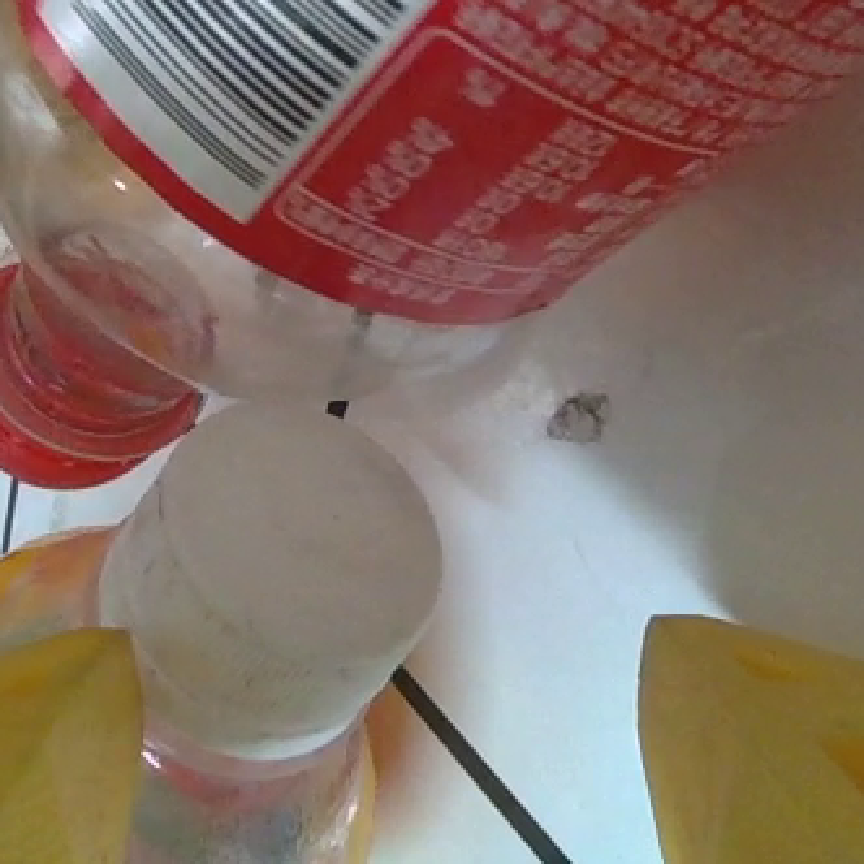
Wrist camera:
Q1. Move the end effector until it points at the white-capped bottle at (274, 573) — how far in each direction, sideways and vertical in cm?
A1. left by 1.0 centimetres / up by 0.9 centimetres

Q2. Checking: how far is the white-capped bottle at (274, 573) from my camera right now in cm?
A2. 9.3 centimetres

